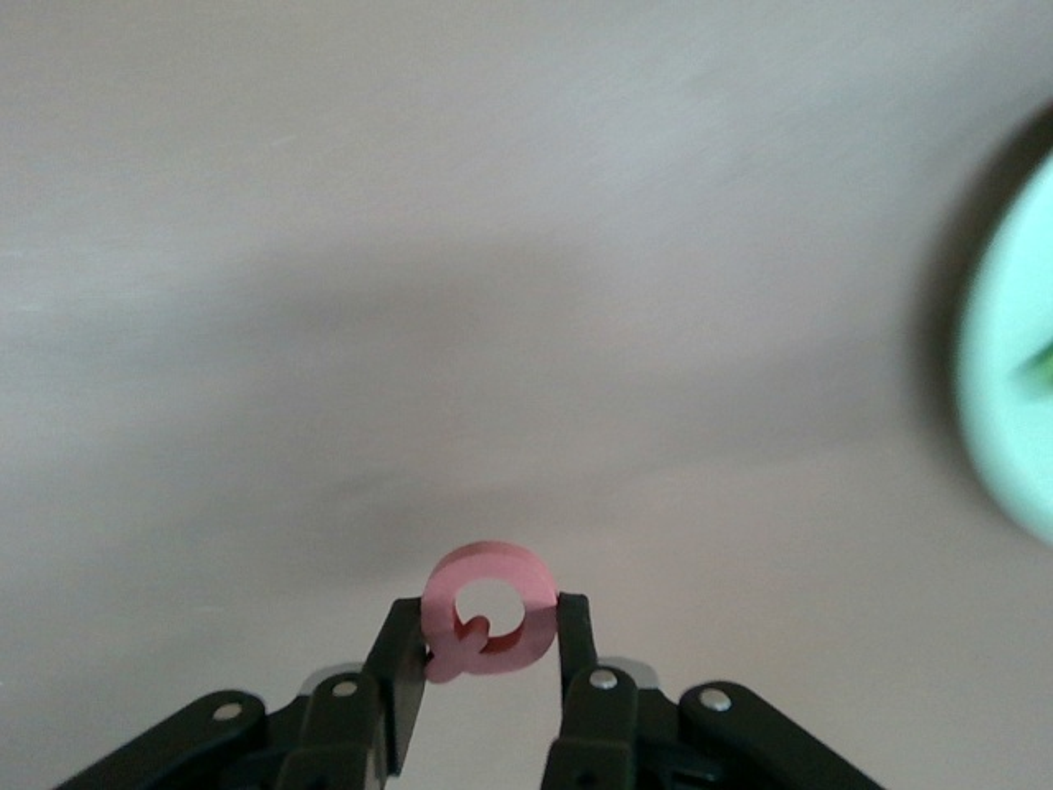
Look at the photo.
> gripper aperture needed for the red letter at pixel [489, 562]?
1.2 inches
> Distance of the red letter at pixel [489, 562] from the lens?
5.7 inches
